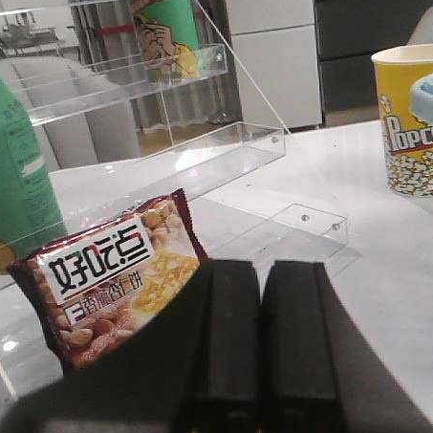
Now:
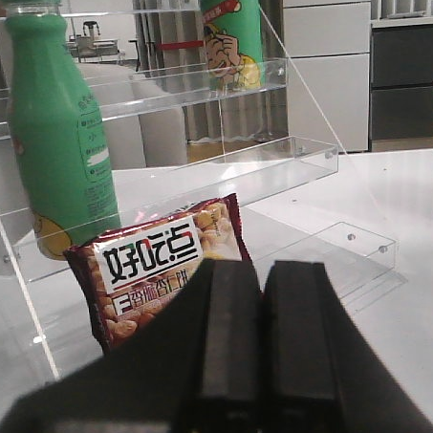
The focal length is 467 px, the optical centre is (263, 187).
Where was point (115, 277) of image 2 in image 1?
[64, 287]
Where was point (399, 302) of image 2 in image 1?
[353, 277]
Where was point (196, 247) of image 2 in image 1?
[147, 247]
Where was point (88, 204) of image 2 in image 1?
[28, 215]
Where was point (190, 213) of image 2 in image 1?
[137, 214]
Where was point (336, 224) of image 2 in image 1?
[290, 206]
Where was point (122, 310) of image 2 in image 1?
[76, 319]
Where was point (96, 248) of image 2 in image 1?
[40, 261]
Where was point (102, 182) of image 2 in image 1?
[40, 190]
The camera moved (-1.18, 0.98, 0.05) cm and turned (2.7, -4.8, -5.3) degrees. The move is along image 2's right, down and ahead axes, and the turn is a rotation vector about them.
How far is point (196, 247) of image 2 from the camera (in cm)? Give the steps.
Match in image 1: (147, 247)
Lens distortion: small
With the camera's turn undone = (147, 247) rotated by (-2.7, 4.8, 5.3) degrees = (181, 259)
Disparity in x = 181 - 196 = -15 px
Pixels from centre = 181 - 263 = -82 px
Depth = (focal length × move right - pixels from centre × move ahead) / disparity = (467 × (-1.18) - (-82) × 0.05) / (-15) = (-551.06 - (-4.1)) / (-15) = -546.96 / (-15) = 36.5 cm
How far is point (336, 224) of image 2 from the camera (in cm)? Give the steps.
Match in image 1: (290, 206)
Lens distortion: small
With the camera's turn undone = (290, 206) rotated by (-2.7, 4.8, 5.3) degrees = (327, 233)
Disparity in x = 327 - 336 = -9 px, too small to triangulate
Estimated depth ≈ 62.6 cm
